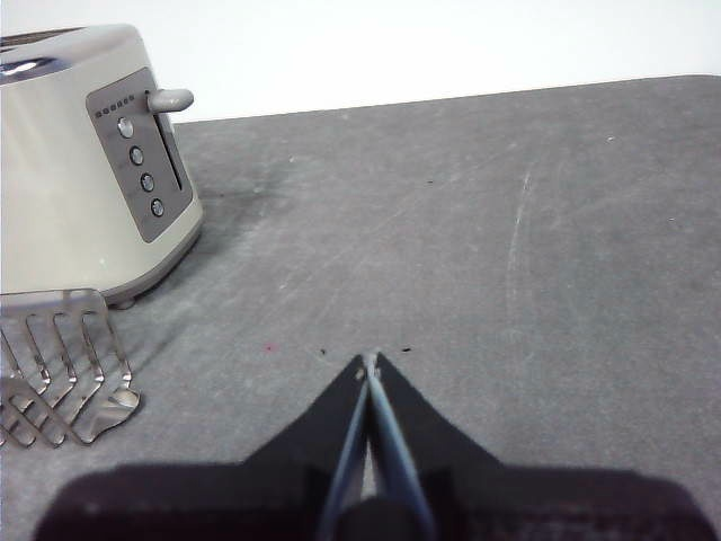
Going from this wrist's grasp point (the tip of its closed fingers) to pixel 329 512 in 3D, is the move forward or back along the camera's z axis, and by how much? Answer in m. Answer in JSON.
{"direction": "back", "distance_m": 0.049}

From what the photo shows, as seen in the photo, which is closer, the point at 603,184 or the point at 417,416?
the point at 417,416

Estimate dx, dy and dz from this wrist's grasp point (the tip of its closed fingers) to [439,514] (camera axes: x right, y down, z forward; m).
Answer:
(0.008, 0.001, -0.060)

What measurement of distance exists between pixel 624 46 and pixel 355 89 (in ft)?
1.173

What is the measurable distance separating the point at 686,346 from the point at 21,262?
42.5 cm

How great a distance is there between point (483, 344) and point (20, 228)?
30.9cm

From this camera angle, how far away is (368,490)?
232 mm

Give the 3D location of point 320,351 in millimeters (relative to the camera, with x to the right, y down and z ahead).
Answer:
(-31, 52, 322)

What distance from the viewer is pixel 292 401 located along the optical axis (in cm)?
28.9

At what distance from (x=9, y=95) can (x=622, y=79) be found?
68.5 centimetres

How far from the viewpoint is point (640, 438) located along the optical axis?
241 millimetres

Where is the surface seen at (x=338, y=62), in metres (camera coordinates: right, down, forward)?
(-0.043, -0.289, 0.713)

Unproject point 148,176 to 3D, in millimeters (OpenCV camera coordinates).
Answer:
(-163, -68, 375)

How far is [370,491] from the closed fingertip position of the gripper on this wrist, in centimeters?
12.9

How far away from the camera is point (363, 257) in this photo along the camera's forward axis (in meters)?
0.407

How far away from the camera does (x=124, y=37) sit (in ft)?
1.169

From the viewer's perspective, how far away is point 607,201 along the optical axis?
42.9 cm

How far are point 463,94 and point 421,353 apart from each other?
51.5 centimetres

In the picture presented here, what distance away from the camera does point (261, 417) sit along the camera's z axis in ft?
0.924

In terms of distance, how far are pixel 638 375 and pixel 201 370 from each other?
0.253 m

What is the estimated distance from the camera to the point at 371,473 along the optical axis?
239 millimetres

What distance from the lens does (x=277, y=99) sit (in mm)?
754

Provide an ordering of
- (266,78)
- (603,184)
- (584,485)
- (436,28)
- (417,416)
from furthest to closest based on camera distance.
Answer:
1. (266,78)
2. (436,28)
3. (603,184)
4. (417,416)
5. (584,485)

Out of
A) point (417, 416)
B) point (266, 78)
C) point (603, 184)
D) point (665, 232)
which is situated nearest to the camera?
point (417, 416)

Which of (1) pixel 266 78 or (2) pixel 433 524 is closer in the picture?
(2) pixel 433 524

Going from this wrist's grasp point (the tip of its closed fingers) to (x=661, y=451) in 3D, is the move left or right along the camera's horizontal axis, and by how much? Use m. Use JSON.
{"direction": "right", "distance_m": 0.133}

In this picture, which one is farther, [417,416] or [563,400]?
[563,400]
